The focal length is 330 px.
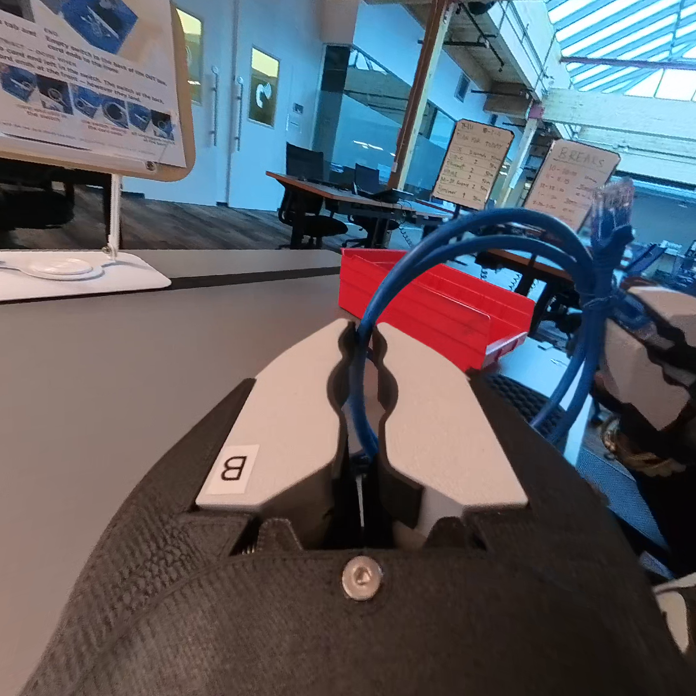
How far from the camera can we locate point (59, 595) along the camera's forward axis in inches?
6.91

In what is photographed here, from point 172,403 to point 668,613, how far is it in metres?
0.385

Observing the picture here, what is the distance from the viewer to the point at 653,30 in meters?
4.047

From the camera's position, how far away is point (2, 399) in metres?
0.275

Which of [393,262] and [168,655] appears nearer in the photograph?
[168,655]

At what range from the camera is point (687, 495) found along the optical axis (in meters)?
0.219

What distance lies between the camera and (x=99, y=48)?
16.18 inches

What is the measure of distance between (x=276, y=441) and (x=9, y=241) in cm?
229.6

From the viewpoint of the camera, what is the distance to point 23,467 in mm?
231

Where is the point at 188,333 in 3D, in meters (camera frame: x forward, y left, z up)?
(0.422, 0.195, 0.018)

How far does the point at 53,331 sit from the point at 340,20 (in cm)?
620.8

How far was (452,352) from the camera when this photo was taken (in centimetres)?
46.6

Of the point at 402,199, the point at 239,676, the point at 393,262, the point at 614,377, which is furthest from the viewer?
the point at 402,199

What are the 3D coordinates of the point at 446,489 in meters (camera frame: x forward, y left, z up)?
(0.064, -0.020, -0.028)

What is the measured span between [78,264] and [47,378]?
10.70 inches

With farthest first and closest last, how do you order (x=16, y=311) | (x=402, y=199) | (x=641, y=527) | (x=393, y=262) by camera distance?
1. (x=402, y=199)
2. (x=393, y=262)
3. (x=16, y=311)
4. (x=641, y=527)

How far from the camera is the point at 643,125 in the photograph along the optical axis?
473.2cm

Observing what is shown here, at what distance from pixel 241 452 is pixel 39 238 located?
10.640ft

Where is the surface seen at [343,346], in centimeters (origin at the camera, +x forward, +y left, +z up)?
(11.1, 0.1, 0.1)

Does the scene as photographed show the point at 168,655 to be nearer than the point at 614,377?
Yes

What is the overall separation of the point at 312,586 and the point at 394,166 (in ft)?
17.191

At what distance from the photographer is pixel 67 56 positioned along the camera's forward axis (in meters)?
0.392

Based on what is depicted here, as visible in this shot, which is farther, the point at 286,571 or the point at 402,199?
the point at 402,199
